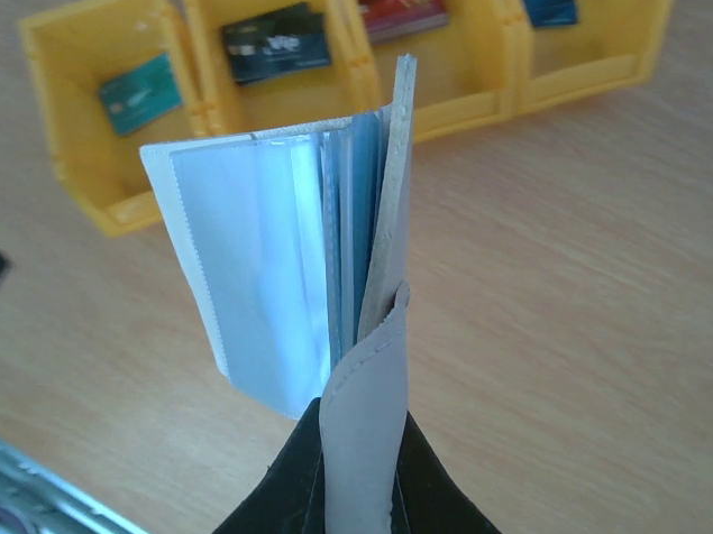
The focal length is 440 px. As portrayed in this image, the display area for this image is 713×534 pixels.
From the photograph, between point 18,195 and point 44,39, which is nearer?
point 44,39

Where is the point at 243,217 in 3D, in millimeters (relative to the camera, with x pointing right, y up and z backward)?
(-37, 16, -143)

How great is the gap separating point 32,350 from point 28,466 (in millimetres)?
101

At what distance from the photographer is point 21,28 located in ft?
1.127

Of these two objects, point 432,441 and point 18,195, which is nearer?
point 432,441

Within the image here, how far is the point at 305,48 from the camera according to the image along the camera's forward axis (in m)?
0.398

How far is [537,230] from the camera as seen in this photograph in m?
0.391

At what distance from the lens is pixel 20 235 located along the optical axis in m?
0.407

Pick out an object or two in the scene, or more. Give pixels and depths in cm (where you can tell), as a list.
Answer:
- small teal card [140,93]: 41.2 cm
- blue card [550,9]
- pale grey-beige folding card holder [283,267]

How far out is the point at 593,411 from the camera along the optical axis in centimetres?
37.4

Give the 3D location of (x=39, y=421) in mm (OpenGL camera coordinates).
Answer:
(-282, -138, -388)

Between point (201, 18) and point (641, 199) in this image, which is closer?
point (201, 18)

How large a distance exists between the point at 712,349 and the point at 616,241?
0.391 feet

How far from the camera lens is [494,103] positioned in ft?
1.194

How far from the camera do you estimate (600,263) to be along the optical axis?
38.6 centimetres

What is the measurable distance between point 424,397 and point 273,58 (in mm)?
331

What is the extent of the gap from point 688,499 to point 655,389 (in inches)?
3.54

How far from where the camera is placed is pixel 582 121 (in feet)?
1.313
